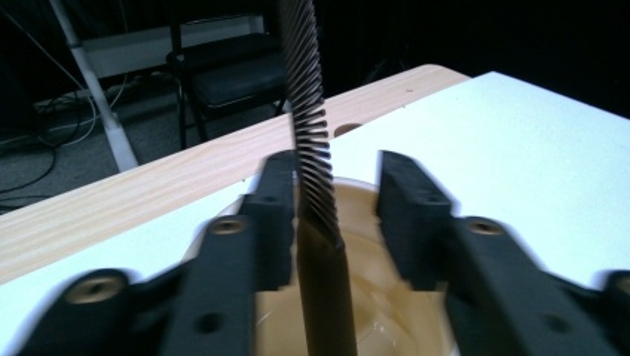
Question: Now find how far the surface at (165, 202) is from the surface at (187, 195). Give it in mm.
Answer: 19 mm

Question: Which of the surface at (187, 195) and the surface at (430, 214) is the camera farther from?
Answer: The surface at (187, 195)

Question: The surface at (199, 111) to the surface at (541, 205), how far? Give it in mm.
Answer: 842 mm

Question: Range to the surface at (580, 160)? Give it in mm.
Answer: 306 mm

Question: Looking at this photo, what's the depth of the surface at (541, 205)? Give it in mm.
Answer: 260 mm

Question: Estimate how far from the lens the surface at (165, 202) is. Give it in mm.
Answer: 282 mm

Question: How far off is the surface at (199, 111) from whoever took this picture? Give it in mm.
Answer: 901 mm

